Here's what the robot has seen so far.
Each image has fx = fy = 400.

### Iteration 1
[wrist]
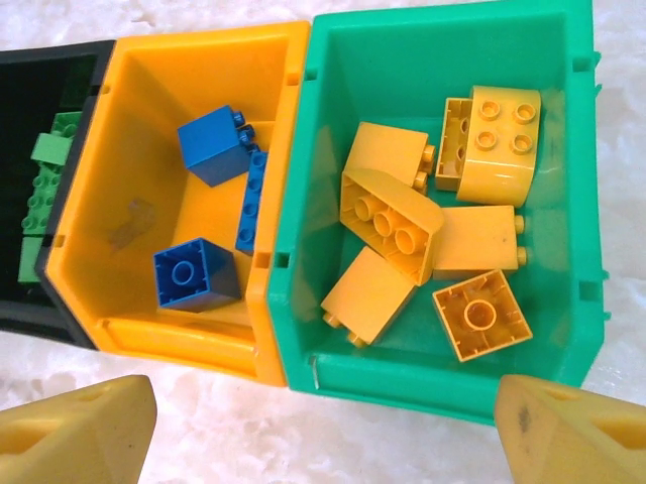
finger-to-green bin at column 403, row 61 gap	17.2 centimeters

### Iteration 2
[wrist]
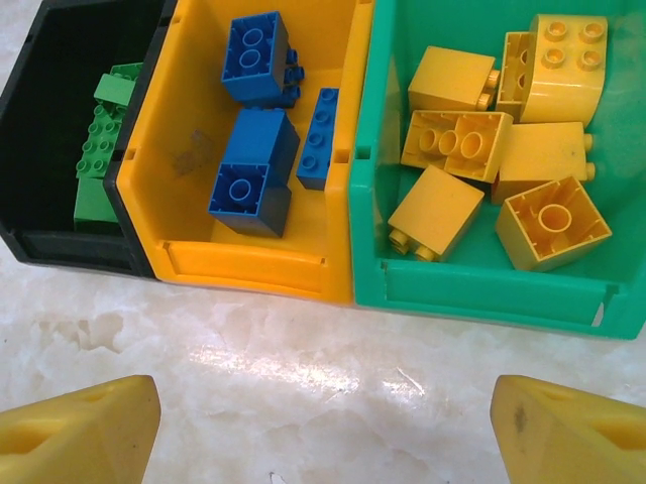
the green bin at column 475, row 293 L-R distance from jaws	6.7 centimeters right
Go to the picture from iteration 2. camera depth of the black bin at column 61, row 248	26.0 centimeters
